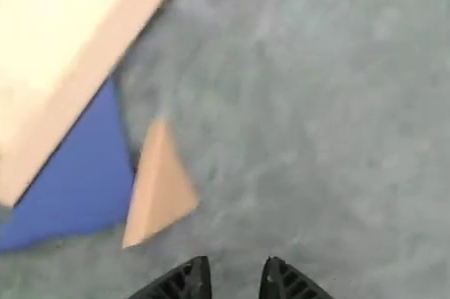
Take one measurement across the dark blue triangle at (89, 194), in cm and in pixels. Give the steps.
Real size ≈ 3.1 cm
Edge pixels: (46, 163), (124, 219)
Size in the image = √((124 - 46)² + (219 - 163)²) = 96 px
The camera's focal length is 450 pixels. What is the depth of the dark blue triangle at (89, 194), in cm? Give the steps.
Distance = focal length × real size / size in the image = 450 × 3.1 / 96 = 14.5 cm
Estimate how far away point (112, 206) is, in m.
0.157
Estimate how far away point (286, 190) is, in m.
0.196
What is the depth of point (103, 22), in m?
0.163
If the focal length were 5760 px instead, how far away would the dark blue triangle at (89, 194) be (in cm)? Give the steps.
Distance = focal length × real size / size in the image = 5760 × 3.1 / 96 = 186.0 cm
